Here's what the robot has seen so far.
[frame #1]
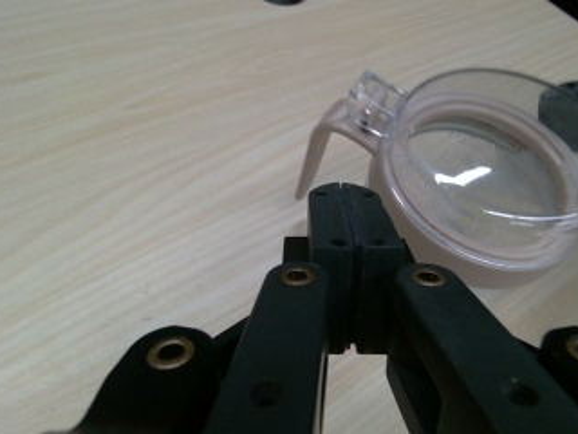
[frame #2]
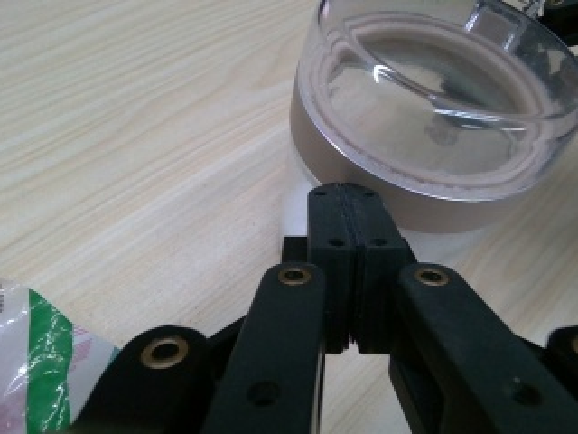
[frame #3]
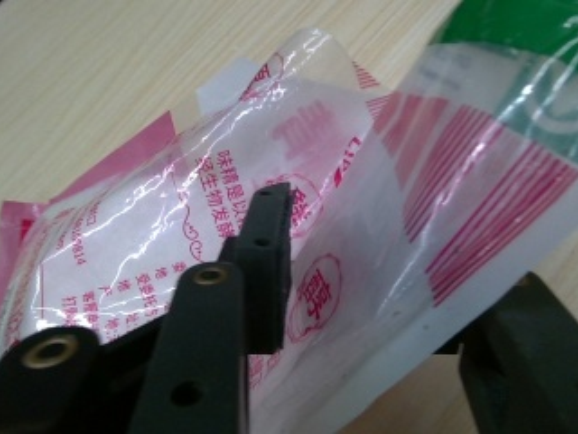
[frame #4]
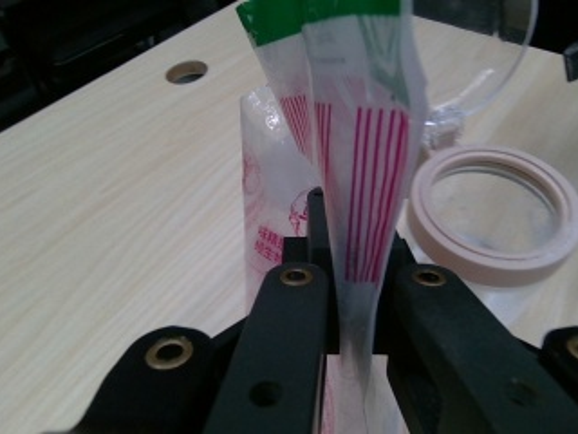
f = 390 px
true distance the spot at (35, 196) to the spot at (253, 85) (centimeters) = 23
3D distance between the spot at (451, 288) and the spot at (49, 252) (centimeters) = 32
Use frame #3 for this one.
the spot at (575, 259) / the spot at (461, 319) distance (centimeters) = 7
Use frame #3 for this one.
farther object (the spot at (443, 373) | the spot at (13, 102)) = spot at (13, 102)
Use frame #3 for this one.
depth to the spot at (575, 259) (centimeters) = 11
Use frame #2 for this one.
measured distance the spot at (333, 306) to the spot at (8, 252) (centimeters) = 16
